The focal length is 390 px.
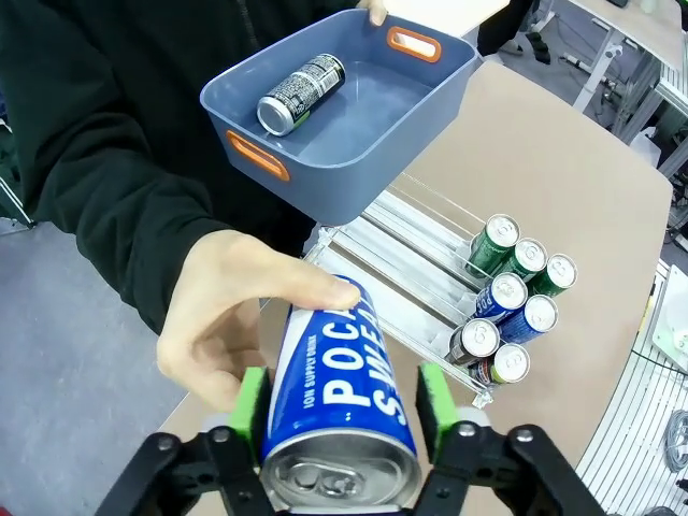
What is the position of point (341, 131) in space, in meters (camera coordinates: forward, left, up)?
(0.438, 0.005, 0.151)

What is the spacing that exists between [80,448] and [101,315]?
631 mm

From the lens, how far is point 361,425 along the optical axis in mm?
109

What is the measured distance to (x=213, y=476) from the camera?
0.100 metres

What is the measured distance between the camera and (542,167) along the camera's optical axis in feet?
2.409

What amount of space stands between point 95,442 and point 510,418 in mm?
1624

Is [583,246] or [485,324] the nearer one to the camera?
[485,324]

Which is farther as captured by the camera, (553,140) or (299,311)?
(553,140)

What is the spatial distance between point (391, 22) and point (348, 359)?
0.464 metres

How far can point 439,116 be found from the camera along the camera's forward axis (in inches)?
15.52

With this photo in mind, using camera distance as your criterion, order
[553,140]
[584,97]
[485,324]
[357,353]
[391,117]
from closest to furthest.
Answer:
[357,353] < [391,117] < [485,324] < [553,140] < [584,97]

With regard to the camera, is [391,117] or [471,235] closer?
[391,117]

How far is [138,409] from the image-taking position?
136.7 cm

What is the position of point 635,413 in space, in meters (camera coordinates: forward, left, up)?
(0.651, -0.658, -0.348)

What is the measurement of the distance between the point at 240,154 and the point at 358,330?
273 millimetres

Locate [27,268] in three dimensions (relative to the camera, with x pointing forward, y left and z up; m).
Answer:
(1.615, 1.753, -0.045)

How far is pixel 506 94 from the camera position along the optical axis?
81.8 cm

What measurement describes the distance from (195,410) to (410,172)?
575mm

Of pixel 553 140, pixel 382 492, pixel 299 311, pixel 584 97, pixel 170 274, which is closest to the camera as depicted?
pixel 382 492

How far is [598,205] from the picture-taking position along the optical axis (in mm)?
699

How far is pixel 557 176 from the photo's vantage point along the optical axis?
72.5 cm

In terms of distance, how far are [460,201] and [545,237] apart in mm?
181

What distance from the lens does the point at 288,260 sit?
0.620ft
